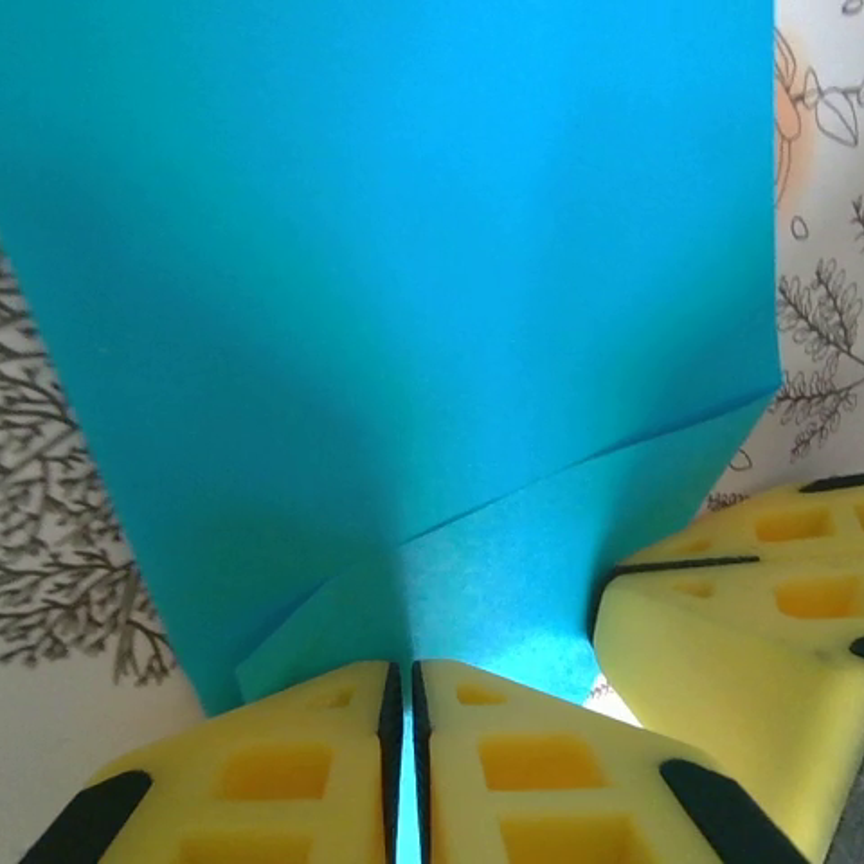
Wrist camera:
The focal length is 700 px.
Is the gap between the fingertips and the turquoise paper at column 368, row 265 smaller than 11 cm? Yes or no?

Yes

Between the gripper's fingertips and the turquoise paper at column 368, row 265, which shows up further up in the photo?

The turquoise paper at column 368, row 265

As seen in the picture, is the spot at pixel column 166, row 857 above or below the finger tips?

Below

